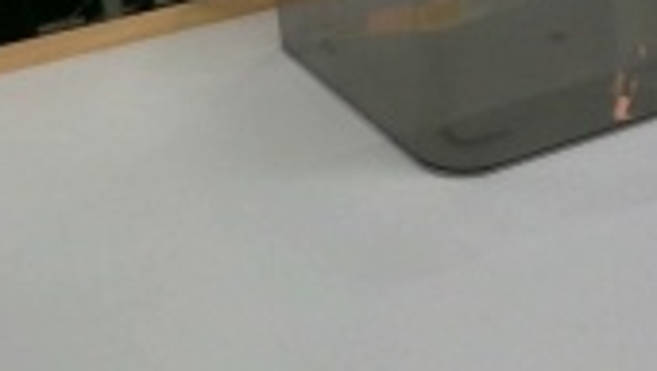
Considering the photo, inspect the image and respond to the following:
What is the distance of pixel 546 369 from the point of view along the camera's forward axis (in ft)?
0.735

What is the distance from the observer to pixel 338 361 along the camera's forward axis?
231 millimetres

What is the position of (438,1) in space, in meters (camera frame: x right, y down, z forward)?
(0.035, -0.059, 0.272)

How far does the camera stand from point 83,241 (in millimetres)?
288

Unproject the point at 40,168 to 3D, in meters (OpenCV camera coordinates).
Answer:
(-0.117, -0.007, 0.334)

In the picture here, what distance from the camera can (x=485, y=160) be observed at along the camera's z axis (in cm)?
30.4

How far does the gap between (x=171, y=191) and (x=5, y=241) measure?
6.2 centimetres

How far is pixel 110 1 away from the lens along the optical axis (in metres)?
1.745

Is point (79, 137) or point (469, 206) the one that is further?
point (79, 137)

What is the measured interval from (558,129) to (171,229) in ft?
0.473

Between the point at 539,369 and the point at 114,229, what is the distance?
152 millimetres

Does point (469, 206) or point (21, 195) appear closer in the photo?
point (469, 206)

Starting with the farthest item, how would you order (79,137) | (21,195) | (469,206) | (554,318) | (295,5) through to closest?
(295,5), (79,137), (21,195), (469,206), (554,318)

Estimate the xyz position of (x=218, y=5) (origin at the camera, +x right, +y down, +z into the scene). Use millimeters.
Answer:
(-70, -113, 526)

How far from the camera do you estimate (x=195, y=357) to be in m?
0.236

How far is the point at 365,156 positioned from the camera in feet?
1.061

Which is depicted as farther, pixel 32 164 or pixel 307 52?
pixel 307 52

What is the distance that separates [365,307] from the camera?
0.818 ft

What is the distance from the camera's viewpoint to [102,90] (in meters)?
0.395

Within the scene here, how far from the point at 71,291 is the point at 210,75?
0.162 metres

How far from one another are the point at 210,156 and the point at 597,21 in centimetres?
15.1

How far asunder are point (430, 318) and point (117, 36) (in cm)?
33.1

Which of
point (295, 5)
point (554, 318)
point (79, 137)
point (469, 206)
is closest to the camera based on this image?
point (554, 318)
